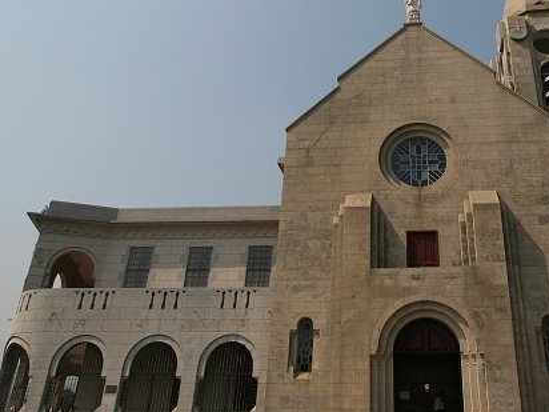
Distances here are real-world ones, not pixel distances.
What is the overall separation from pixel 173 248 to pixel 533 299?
51.9ft

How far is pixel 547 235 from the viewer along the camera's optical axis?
55.7 feet

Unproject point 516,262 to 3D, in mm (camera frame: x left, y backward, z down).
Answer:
(-8583, -16985, 2025)

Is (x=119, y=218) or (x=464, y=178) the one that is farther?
(x=119, y=218)

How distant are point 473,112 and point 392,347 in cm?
967

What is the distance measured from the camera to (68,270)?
27.1 m

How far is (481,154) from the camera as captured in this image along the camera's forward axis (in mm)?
18598

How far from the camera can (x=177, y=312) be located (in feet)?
67.0

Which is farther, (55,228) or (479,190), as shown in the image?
(55,228)

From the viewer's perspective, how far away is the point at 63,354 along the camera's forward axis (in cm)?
2140

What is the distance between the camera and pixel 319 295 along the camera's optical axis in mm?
18401

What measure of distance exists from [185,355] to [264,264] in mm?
5430

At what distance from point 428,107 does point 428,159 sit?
2202mm

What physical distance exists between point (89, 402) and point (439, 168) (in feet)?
58.4

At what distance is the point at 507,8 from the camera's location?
85.4 ft

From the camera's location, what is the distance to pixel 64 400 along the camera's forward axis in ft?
107

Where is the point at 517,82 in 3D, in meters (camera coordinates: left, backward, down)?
(-11.68, -22.37, -5.96)

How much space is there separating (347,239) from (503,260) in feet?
17.8

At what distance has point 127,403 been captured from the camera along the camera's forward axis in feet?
73.7

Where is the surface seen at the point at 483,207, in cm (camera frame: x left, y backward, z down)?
(-736, -1696, 7)
